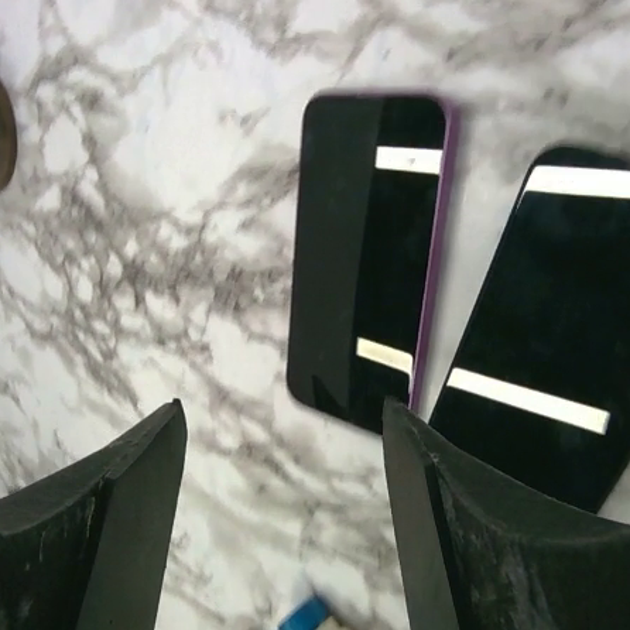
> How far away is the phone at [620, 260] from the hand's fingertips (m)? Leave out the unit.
0.122
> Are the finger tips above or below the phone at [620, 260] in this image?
below
